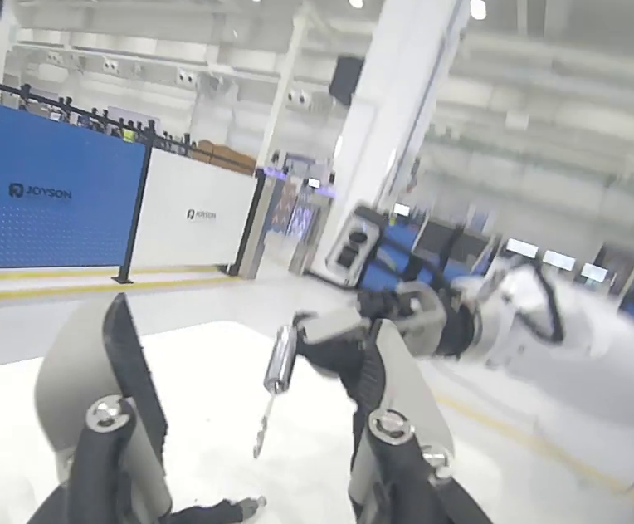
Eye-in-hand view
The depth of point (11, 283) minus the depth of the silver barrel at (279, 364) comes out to 1.94 m.
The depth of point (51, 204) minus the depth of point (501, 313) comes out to 1.92 m.
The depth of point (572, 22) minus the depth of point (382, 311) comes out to 4.44 m.
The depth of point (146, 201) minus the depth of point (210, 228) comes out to -0.68 m.
